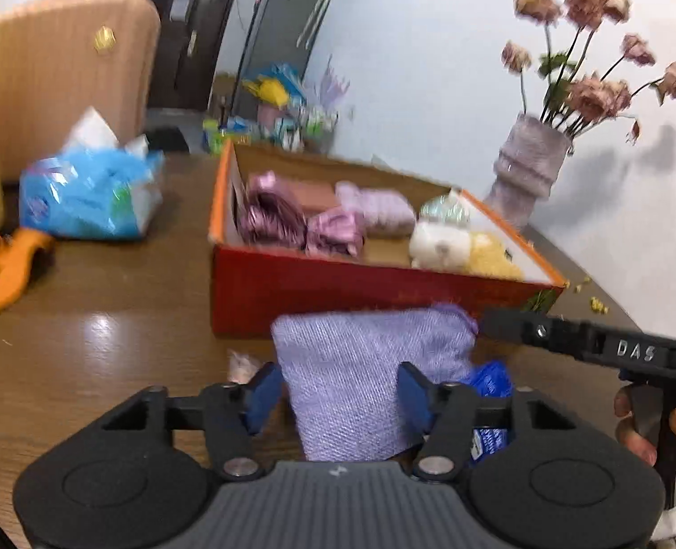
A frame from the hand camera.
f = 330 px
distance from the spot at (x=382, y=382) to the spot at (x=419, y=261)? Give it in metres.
0.196m.

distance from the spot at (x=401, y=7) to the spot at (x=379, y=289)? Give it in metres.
1.757m.

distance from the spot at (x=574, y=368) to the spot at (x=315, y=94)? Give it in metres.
2.470m.

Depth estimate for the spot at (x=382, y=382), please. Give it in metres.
0.170m.

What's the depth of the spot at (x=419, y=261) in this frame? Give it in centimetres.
34.2cm.

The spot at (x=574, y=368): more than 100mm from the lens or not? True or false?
True.

